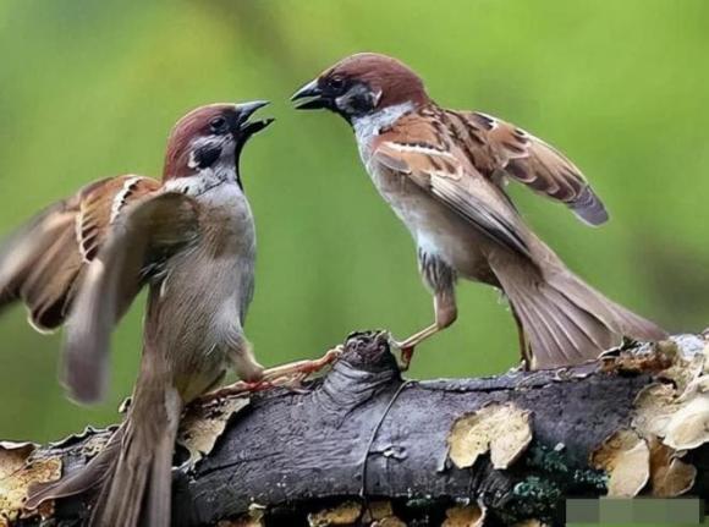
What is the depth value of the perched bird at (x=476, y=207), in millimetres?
576
